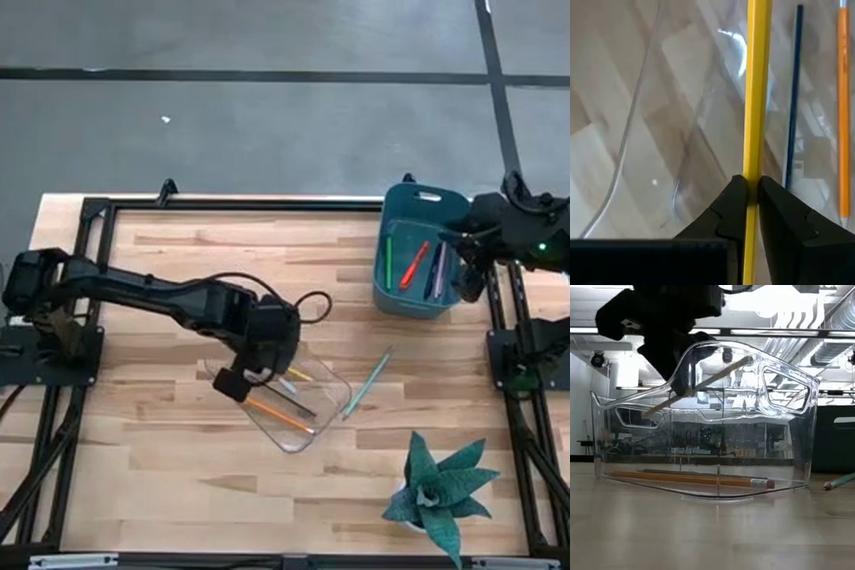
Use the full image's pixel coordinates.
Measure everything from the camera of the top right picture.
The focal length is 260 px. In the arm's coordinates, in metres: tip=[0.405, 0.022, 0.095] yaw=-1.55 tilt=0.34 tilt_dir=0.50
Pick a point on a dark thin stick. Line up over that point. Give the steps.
Dark thin stick: pixel (792, 103)
Spot straight below the gripper: (766, 161)
Gap right in the image ~ 0.021 m
Gap up in the image ~ 0.049 m
Image right, in the arm's axes = (cos(yaw), sin(yaw)) = (cos(-1.55), sin(-1.55)) = (0.021, -1.000)
Image up, in the arm's axes = (-sin(yaw), cos(yaw)) = (1.000, 0.021)
Move = gap right * image right + gap up * image up = 0.021 * (0.021, -1.000) + 0.049 * (1.000, 0.021) = (0.049, -0.020) m
Target = tip + move = (0.405, 0.022) + (0.049, -0.020) = (0.454, 0.002) m
Distance to move = sqrt(0.049**2 + (-0.020)**2) = 0.053 m
Lined up already (within 0.02 m)? 0.053 >= 0.02, so no
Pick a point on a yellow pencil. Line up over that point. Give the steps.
Yellow pencil: pixel (757, 87)
Spot straight below the gripper: (766, 161)
Gap right in the image ~ 0.001 m
Gap up in the image ~ 0.040 m
Image right, in the arm's axes = (cos(yaw), sin(yaw)) = (cos(-1.55), sin(-1.55)) = (0.021, -1.000)
Image up, in the arm's axes = (-sin(yaw), cos(yaw)) = (1.000, 0.021)
Move = gap right * image right + gap up * image up = 0.001 * (0.021, -1.000) + 0.040 * (1.000, 0.021) = (0.040, 0.000) m
Target = tip + move = (0.405, 0.022) + (0.040, 0.000) = (0.445, 0.022) m
Distance to move = sqrt(0.040**2 + 0.000**2) = 0.040 m
Lined up already (within 0.02 m)? 0.040 >= 0.02, so no
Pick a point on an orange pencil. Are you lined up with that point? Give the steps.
Orange pencil: pixel (842, 111)
Spot straight below the gripper: (766, 161)
Gap right in the image ~ 0.059 m
Gap up in the image ~ 0.041 m
Image right, in the arm's axes = (cos(yaw), sin(yaw)) = (cos(-1.55), sin(-1.55)) = (0.021, -1.000)
Image up, in the arm's axes = (-sin(yaw), cos(yaw)) = (1.000, 0.021)
Move = gap right * image right + gap up * image up = 0.059 * (0.021, -1.000) + 0.041 * (1.000, 0.021) = (0.042, -0.058) m
Target = tip + move = (0.405, 0.022) + (0.042, -0.058) = (0.447, -0.036) m
Distance to move = sqrt(0.042**2 + (-0.058)**2) = 0.072 m
Lined up (within 0.02 m)? 0.072 >= 0.02, so no
